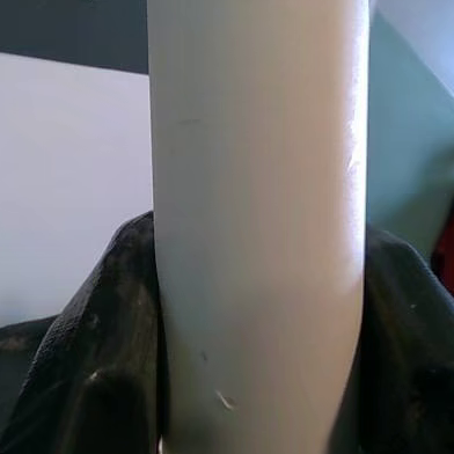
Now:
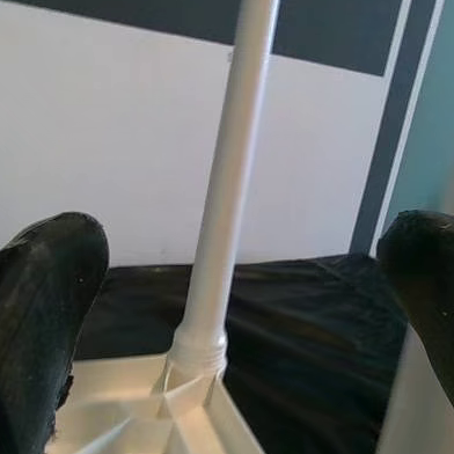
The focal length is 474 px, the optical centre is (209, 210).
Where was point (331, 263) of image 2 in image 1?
hidden
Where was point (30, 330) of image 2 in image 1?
on the gripper
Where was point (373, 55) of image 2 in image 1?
hidden
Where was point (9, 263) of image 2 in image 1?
on the gripper
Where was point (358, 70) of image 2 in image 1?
hidden
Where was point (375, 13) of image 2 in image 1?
hidden
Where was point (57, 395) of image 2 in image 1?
on the gripper
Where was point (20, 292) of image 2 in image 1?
on the gripper
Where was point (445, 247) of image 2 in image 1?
on the gripper
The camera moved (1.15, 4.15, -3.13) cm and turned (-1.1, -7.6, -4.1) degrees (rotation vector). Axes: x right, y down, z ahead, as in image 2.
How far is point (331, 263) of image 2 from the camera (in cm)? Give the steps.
Same point in image 1: hidden, so can't triangulate
Depth ≈ 94.1 cm
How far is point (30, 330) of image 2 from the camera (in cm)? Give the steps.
Same point in image 1: it moves with the camera, so can't triangulate
Depth ≈ 6.5 cm
